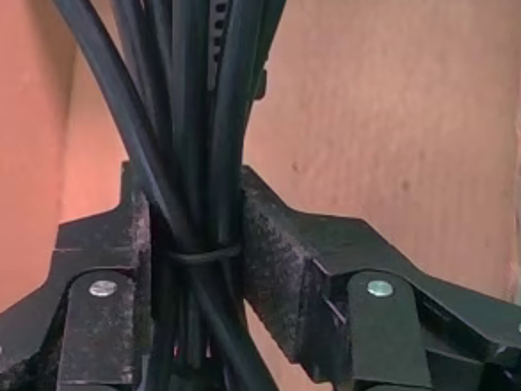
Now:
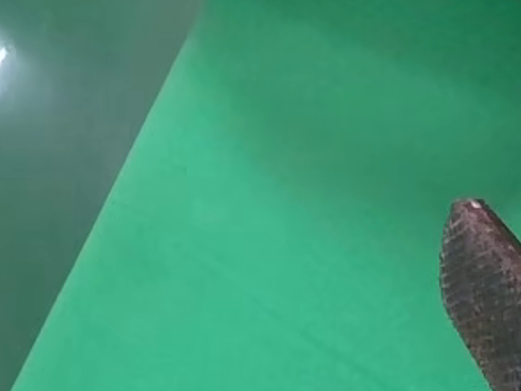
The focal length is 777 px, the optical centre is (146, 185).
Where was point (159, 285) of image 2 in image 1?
out of view
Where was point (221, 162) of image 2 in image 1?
out of view
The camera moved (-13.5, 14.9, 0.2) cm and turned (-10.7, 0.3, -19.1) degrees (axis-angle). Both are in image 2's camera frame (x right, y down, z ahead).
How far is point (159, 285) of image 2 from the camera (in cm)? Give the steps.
Match in image 1: out of view, so can't triangulate
Estimated depth ≈ 36.5 cm
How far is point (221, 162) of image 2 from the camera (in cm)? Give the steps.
Match in image 1: out of view, so can't triangulate
Estimated depth ≈ 35.1 cm
